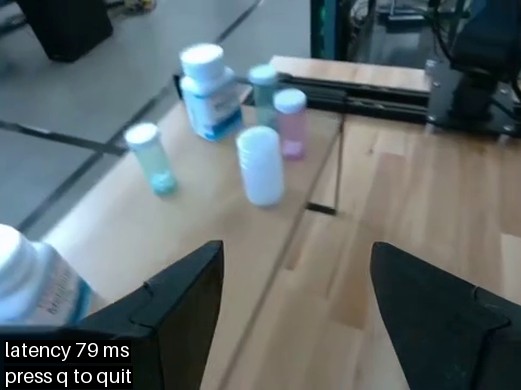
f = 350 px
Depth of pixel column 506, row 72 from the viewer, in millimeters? ~479 millimetres
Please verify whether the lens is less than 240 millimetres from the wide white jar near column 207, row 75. no
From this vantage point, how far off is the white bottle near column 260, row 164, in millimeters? ~269 millimetres
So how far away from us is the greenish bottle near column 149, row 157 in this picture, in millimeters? ~294 millimetres
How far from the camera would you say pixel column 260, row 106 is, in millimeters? ~354 millimetres
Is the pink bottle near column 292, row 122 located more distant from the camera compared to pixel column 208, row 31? no
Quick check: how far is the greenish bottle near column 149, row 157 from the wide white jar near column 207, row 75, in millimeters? ~96 millimetres
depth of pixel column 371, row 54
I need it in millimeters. ~2246 millimetres
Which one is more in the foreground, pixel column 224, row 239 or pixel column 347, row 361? pixel column 224, row 239
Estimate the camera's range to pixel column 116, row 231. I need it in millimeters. ~295 millimetres
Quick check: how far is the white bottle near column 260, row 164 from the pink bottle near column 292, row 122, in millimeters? ~60 millimetres
